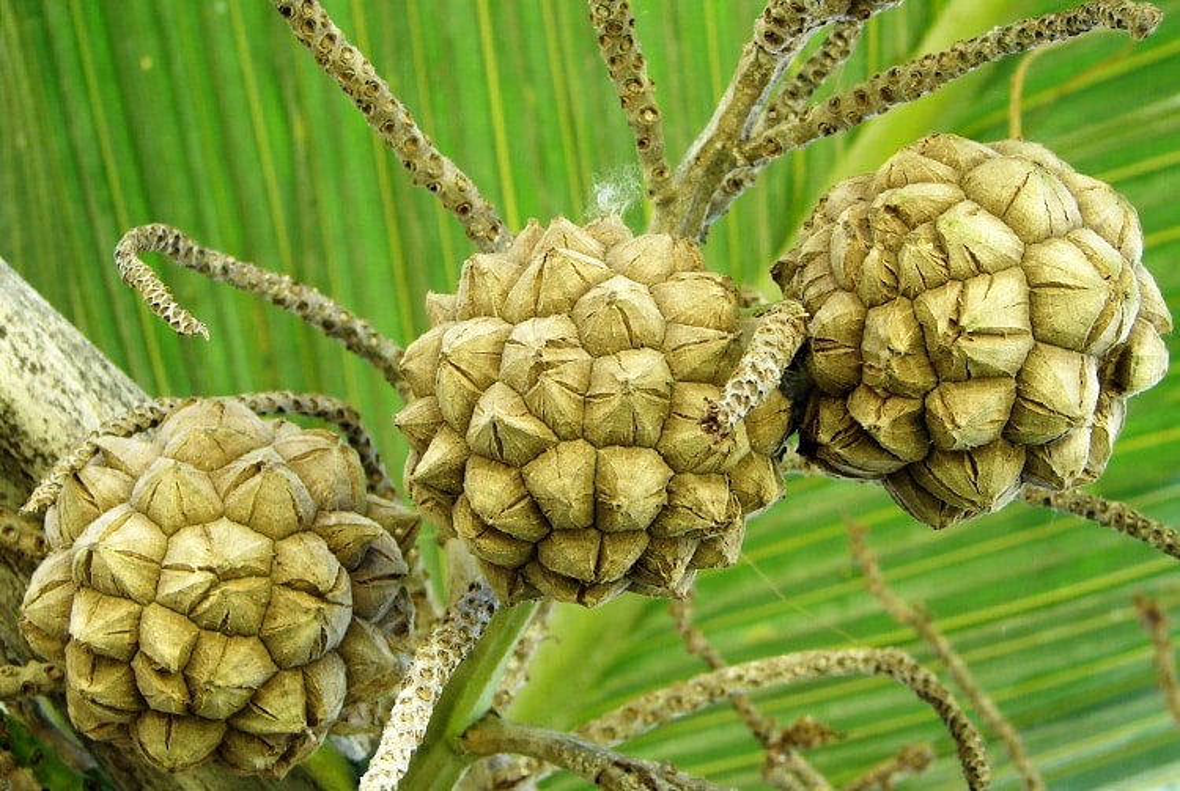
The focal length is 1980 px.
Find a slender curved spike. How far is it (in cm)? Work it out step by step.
Location: (250, 283)
Opposite edges: (115, 246), (398, 349)
Size in pixels = √((398 - 115)² + (349 - 246)²) = 301 px
Actual size ≈ 4.9 cm
Distance from the camera = focal length × actual size / size in pixels = 1980 × 4.9 / 301 = 32.2 cm
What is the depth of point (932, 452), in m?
0.280
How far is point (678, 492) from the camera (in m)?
0.269
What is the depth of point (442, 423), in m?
0.280
